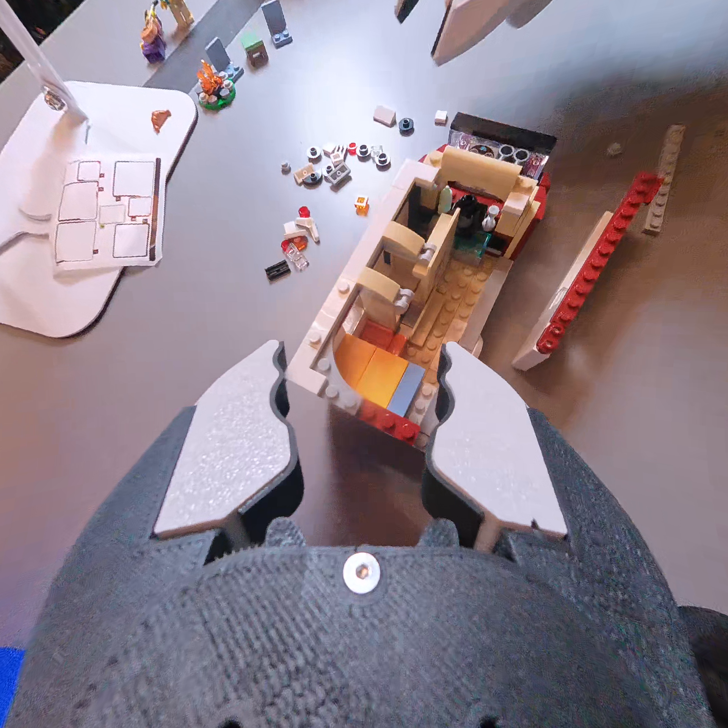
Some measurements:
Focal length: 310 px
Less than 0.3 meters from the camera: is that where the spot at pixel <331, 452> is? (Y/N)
Y
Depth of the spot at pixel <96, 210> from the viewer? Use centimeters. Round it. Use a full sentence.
The z-distance from the camera to the spot at pixel <96, 210> is 23 centimeters.
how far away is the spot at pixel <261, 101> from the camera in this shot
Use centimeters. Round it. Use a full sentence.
The spot at pixel <261, 101> sits 25 centimeters from the camera.
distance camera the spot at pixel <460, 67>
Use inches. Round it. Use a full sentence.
Seen from the camera, the spot at pixel <460, 67> lies at a depth of 9 inches.
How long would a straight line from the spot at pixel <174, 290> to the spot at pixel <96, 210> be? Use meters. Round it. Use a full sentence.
Measured point to point, the spot at pixel <174, 290> and the spot at pixel <96, 210> are 0.09 meters apart.
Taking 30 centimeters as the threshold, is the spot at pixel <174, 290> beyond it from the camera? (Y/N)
N
